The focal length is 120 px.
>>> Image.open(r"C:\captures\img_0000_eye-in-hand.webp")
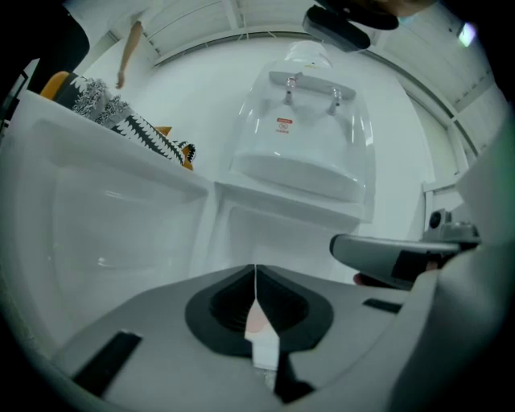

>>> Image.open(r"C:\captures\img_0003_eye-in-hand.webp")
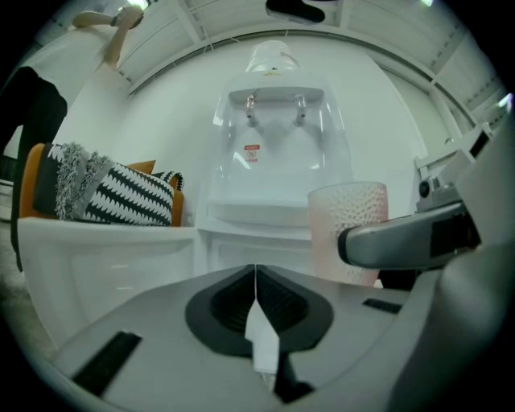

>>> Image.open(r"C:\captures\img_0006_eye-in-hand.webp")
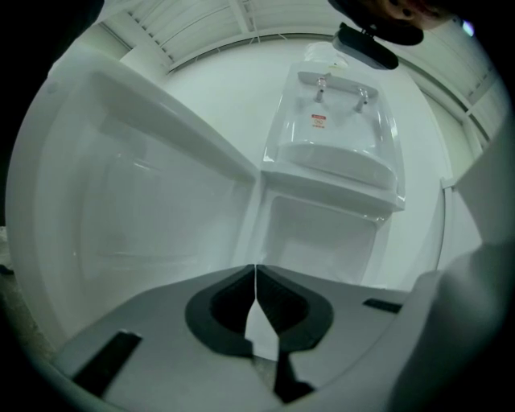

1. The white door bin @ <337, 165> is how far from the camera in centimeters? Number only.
16.9
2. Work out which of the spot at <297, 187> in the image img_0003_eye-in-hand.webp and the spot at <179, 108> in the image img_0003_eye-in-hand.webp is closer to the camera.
spot at <297, 187> in the image img_0003_eye-in-hand.webp
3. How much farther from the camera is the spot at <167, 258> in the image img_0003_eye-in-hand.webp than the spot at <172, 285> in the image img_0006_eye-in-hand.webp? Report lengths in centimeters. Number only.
12.9
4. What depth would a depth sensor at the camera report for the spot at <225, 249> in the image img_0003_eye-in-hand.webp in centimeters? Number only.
25.5
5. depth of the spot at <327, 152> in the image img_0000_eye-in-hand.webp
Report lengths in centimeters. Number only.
21.7
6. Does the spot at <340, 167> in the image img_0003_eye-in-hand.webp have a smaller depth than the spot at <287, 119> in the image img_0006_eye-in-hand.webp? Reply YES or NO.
YES
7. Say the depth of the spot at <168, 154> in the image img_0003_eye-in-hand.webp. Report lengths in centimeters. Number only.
68.8
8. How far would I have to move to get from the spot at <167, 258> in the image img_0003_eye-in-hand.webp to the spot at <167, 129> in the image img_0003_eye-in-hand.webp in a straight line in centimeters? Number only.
105.7
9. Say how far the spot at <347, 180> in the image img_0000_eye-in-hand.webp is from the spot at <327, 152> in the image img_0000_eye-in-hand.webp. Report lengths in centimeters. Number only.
9.6
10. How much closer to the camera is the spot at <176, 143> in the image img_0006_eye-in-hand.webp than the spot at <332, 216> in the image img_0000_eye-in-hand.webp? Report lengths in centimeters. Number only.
8.4
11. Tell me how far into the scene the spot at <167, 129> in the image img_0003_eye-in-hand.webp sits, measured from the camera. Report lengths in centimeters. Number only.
74.2
